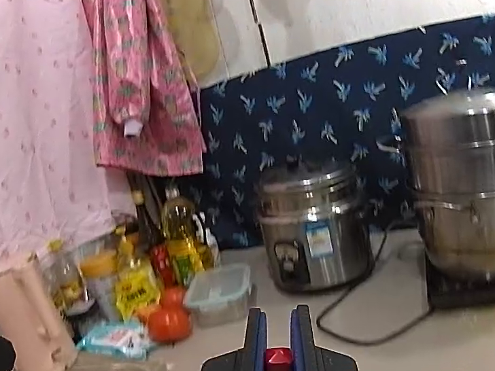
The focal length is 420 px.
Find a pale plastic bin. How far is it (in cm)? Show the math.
Position in the image: (217, 296)
Opposite edges: (184, 304), (252, 287)
Size in the image = sqrt((252 - 184)^2 + (304 - 287)^2) = 70 px
Actual size ≈ 15.0 cm
Distance = focal length * actual size / size in the image = 420 * 15.0 / 70 = 90.0 cm
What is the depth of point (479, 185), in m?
0.627
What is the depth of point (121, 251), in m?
0.944
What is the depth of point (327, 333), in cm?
75.7
